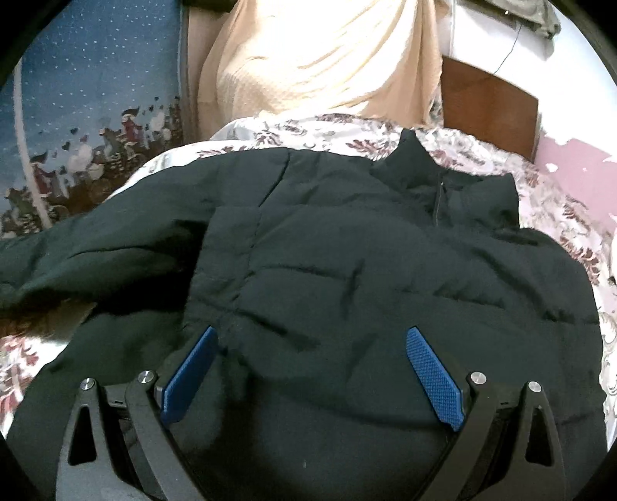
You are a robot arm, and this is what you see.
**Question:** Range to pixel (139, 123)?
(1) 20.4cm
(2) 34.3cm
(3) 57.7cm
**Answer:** (3)

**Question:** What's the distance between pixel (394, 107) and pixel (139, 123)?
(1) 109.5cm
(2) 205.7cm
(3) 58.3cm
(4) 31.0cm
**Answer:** (1)

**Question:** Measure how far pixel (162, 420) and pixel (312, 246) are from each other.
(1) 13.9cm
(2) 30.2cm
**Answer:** (1)

